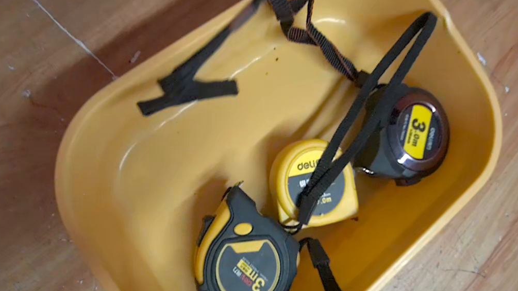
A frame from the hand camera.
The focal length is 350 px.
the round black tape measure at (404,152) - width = 0.05 m.
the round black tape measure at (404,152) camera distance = 0.24 m.
